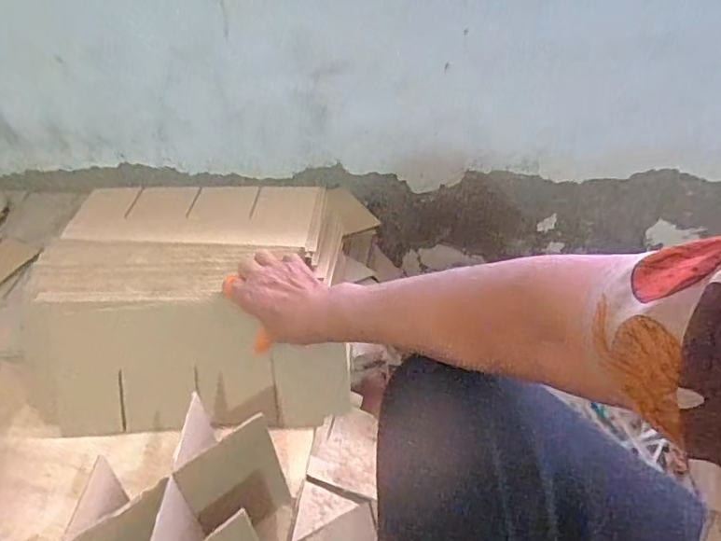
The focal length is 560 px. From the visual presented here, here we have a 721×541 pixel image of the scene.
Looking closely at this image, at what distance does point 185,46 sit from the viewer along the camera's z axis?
77.3cm

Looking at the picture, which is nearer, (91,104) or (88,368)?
(88,368)

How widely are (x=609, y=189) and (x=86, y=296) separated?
79.0 centimetres

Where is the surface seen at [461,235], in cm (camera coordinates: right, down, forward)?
(17.8, -6.2, 99.0)

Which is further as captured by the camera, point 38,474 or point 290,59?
point 290,59

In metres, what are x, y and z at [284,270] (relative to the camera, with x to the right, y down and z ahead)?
(-0.071, 0.000, 0.529)

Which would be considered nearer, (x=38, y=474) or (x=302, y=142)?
(x=38, y=474)

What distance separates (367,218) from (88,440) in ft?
1.544

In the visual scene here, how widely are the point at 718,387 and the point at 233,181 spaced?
2.637ft

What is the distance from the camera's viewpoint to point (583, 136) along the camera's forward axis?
811 millimetres

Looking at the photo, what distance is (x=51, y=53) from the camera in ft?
2.634

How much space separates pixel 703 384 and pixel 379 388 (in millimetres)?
584

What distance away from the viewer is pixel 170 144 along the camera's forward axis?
0.888 m

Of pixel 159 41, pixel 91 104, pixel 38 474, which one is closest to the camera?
pixel 38 474

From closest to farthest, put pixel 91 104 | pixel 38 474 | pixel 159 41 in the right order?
pixel 38 474, pixel 159 41, pixel 91 104

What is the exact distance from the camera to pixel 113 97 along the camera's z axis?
841 mm

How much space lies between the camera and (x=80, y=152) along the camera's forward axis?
0.907 m

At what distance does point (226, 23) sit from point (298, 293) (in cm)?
44.8

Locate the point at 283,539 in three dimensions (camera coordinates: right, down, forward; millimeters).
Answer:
(-70, 243, 505)

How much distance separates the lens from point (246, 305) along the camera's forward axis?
20.32 inches

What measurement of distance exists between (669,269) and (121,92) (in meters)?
0.805

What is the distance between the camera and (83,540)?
383 mm

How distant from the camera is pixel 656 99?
76.2 centimetres
